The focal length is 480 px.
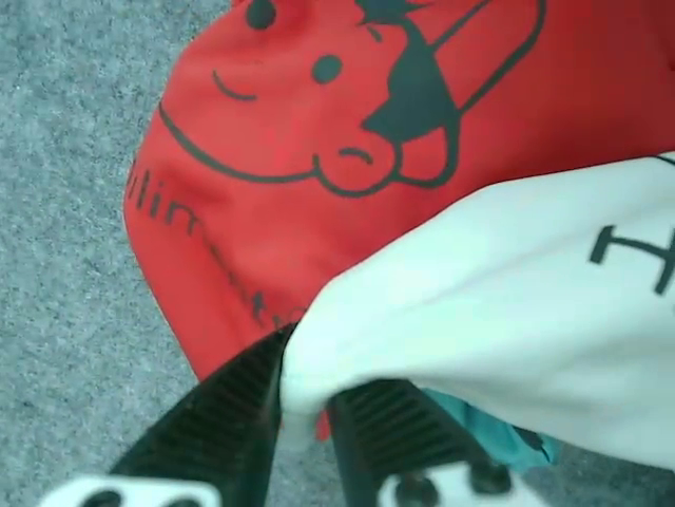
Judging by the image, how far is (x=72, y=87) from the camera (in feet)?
0.64

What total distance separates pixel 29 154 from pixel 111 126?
39 millimetres

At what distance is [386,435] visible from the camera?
0.301ft

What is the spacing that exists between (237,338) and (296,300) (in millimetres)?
35

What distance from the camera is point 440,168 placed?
0.15m

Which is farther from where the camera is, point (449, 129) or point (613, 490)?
point (613, 490)

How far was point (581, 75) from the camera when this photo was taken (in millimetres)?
143

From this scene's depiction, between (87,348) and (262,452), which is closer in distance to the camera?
(262,452)

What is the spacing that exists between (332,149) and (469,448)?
95mm

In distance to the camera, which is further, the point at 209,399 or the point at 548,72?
the point at 548,72

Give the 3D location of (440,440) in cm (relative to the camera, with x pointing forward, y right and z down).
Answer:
(8.7, 1.9, 3.4)

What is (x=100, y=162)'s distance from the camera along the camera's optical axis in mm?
201

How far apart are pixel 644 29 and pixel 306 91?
103 millimetres

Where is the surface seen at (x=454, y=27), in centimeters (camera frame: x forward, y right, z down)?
(14.5, 3.6, -6.8)

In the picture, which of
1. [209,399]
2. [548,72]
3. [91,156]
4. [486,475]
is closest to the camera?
[486,475]

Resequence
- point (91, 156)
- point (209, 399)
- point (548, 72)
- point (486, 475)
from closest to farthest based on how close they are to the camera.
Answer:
point (486, 475) → point (209, 399) → point (548, 72) → point (91, 156)

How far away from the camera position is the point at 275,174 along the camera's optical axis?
0.15 metres

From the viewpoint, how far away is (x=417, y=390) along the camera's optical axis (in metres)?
0.10

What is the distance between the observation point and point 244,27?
0.15m

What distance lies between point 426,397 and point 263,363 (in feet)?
0.13

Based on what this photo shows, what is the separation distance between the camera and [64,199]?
20.5 centimetres

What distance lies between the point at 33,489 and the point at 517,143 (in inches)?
10.79

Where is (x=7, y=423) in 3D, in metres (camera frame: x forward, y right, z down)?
(0.231, -0.160, 0.082)
